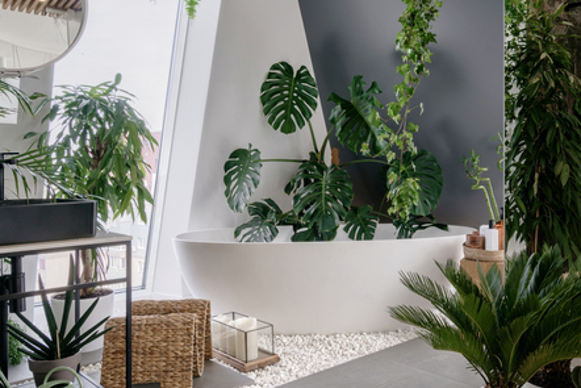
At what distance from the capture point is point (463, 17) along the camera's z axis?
3.57 m

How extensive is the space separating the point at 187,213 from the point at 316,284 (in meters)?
1.36

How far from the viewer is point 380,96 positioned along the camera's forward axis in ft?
14.3

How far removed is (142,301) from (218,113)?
1729mm

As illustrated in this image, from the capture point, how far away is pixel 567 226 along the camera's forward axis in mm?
1974

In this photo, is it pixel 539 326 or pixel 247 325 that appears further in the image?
pixel 247 325

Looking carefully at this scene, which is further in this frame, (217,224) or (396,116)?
(217,224)

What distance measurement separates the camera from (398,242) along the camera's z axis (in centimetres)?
329

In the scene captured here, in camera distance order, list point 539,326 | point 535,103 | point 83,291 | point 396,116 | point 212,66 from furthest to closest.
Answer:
point 212,66 > point 83,291 > point 396,116 > point 535,103 > point 539,326

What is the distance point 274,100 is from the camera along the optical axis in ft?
13.7

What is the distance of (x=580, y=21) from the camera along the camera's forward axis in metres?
1.91

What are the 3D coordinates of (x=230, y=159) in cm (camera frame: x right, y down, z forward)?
(-44, -26, 408)

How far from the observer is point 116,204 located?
3.27m

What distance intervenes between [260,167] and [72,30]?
2.05m

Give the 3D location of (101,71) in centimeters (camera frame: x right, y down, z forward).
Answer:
(-135, -88, 400)

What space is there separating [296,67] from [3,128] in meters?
2.26

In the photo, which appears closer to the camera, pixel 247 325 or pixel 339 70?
pixel 247 325

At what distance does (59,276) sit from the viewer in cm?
417

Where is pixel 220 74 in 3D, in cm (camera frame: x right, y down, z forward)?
(-52, -89, 407)

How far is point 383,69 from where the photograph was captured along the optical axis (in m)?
4.19

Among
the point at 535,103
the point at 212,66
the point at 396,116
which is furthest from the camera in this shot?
the point at 212,66

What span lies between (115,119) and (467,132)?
243 centimetres

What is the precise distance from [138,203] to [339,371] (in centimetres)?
161
